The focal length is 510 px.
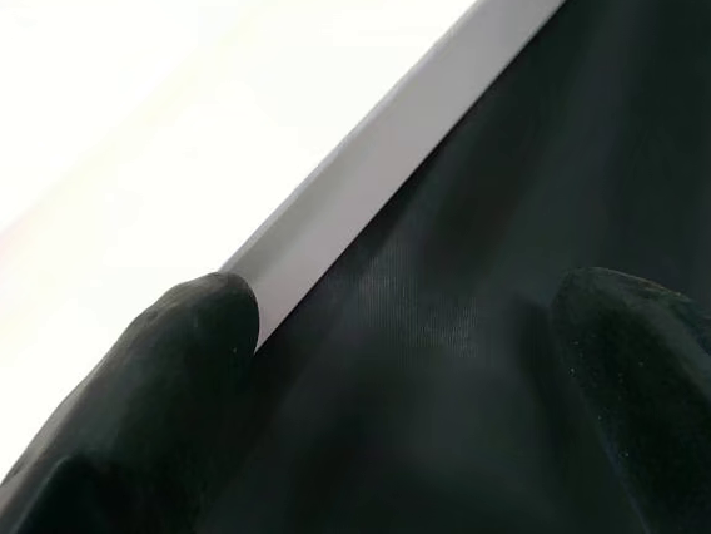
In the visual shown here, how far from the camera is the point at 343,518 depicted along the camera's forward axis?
10.9cm

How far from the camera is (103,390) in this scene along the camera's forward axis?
0.202ft

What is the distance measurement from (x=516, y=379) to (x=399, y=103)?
68 millimetres

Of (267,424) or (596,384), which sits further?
(267,424)

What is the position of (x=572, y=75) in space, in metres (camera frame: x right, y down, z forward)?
(0.063, -0.055, 0.147)

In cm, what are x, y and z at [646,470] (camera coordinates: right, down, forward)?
(4.1, 2.8, 7.1)

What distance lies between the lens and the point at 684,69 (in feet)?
0.472

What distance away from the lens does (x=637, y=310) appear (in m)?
0.074

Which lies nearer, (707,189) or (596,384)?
(596,384)

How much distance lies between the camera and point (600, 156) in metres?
0.137

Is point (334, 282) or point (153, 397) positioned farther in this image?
point (334, 282)

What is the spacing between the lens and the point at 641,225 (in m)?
0.127

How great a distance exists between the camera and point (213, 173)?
125 mm

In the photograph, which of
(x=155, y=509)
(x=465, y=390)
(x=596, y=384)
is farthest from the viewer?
(x=465, y=390)

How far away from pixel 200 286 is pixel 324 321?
44 millimetres

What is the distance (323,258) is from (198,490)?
0.062 meters

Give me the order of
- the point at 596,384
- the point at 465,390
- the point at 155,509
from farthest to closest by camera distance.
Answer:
1. the point at 465,390
2. the point at 596,384
3. the point at 155,509

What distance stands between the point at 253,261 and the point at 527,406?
66mm

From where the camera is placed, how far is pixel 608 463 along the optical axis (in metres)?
0.100

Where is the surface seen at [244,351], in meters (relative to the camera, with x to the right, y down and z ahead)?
(-0.020, 0.015, 0.092)

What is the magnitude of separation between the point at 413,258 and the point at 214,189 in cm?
5.1

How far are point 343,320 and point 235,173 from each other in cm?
4.4

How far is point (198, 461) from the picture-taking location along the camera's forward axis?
2.77 inches
